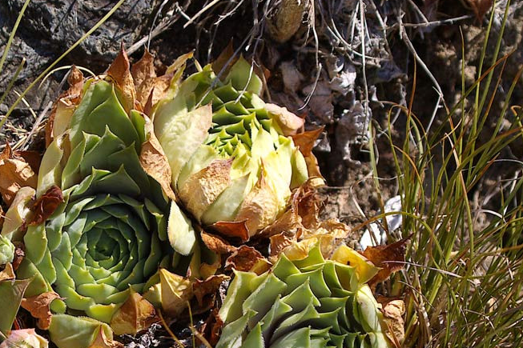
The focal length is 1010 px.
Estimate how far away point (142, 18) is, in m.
0.319
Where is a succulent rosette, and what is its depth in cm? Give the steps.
Position in the image: (102, 218)
Opposite edges: (97, 346), (121, 56)
Apparent size = sqrt((121 - 97)**2 + (346 - 56)**2) = 291 px
Physical size ~ 8.1 cm
Depth = focal length * physical size / apparent size = 1010 * 8.1 / 291 = 28.1 cm
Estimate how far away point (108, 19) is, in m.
0.317
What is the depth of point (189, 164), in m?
0.284
